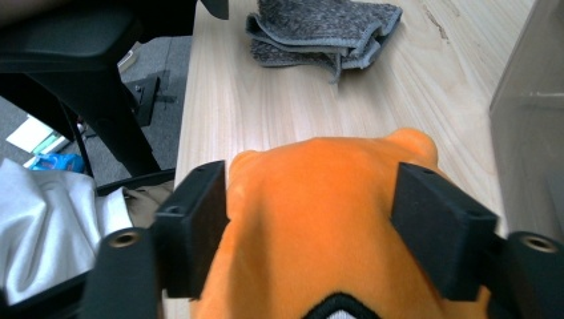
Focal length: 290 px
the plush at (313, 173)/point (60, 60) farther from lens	Point (60, 60)
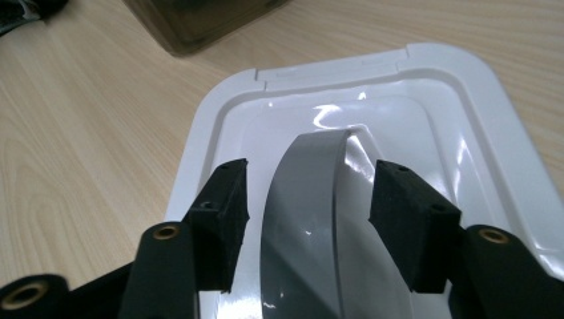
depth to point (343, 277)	0.117 m
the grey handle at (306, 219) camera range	0.095 m
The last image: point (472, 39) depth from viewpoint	0.173 m
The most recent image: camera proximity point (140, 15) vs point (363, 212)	Point (363, 212)
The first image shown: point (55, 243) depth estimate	0.258 m
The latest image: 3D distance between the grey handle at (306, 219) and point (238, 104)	0.114 m
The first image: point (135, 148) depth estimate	0.466 m
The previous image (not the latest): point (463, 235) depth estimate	0.061 m
